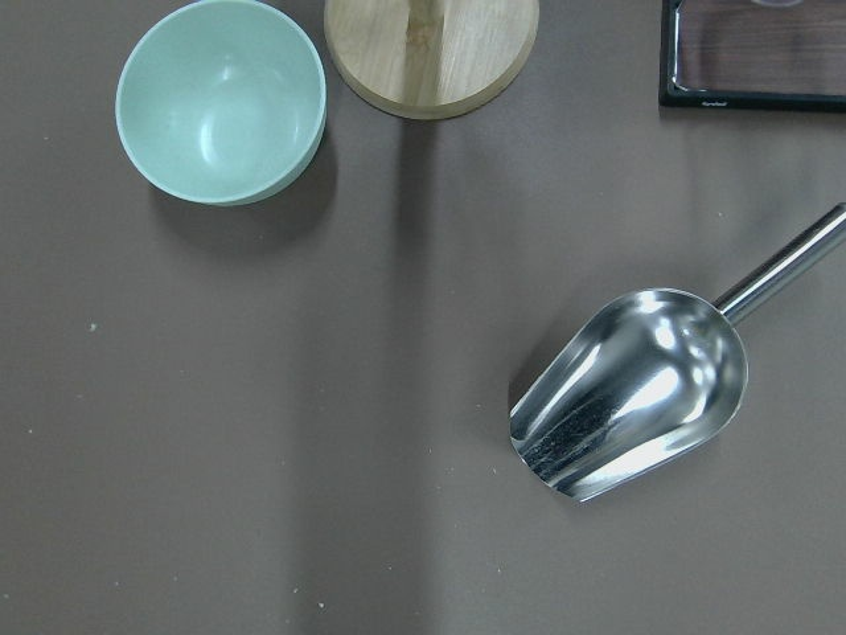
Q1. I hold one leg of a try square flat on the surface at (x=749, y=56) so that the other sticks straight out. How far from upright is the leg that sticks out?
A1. 1°.

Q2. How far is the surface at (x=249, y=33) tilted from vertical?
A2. 31°.

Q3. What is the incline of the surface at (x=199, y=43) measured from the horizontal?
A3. 60°.

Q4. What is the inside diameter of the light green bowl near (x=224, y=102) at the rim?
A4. 13 centimetres.

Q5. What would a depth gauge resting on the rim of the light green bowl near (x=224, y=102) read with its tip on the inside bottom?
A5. 5 centimetres.

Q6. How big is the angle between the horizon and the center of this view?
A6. 83°.

